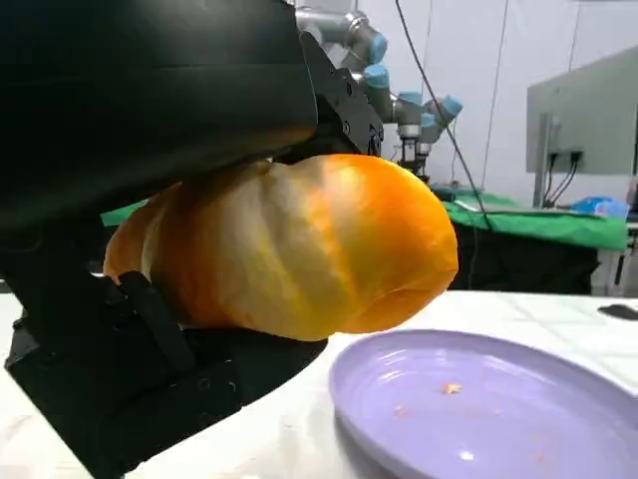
How far does the camera sit from the spot at (602, 333)? approximately 17.1 inches
From the spot at (602, 333), how far is the spot at (275, 443)? approximately 15.6 inches
Quick one: depth of the spot at (407, 414)? approximately 10.2 inches
What is the distance between the camera and the spot at (587, 131)? approximately 48.3 inches
How far is the spot at (542, 24) from me, looking through this camera? approximately 76.5 inches
Farther one, the spot at (608, 207) or the spot at (424, 443)? the spot at (608, 207)
How far is the spot at (275, 443) from where the picture was taken? approximately 9.0 inches
